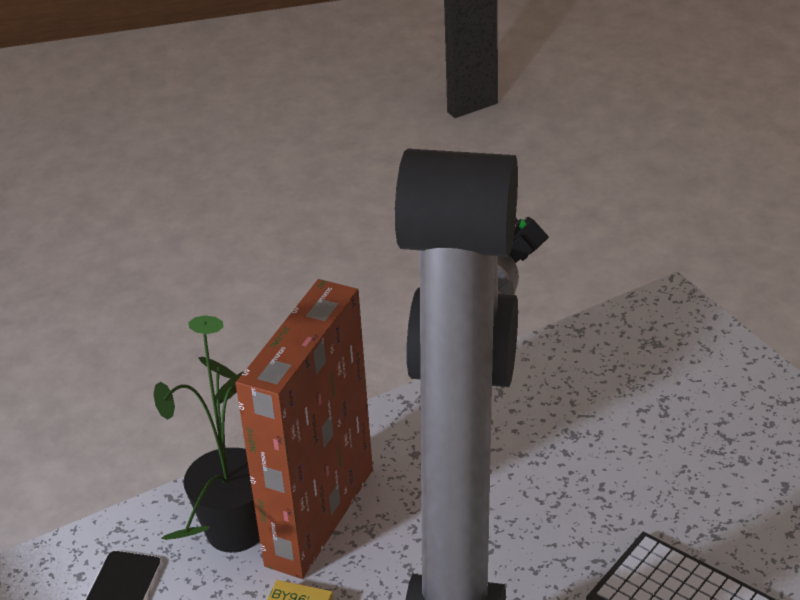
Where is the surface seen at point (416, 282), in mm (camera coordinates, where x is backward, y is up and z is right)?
(-3393, 41, 39)

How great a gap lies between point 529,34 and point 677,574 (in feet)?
9.272

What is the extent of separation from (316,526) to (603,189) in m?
2.067

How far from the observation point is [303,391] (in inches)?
64.55

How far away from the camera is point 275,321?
3.302m

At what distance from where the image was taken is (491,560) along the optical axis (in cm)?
178.1

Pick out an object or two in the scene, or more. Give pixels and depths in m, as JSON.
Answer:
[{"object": "box", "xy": [307, 426], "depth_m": 1.674}]

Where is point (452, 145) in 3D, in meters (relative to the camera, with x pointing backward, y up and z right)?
(-3.855, 0.415, 0.141)

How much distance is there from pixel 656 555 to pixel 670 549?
21mm

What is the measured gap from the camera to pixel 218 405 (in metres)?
1.729

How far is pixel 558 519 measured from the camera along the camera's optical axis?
1830mm

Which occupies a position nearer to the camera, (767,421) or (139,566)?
(139,566)

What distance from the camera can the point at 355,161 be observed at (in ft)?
12.515

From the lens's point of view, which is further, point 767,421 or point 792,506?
point 767,421

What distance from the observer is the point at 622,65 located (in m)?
4.149

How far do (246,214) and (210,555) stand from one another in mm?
1919

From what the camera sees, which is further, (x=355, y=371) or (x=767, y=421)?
(x=767, y=421)

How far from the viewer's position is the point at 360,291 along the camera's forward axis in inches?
132.91
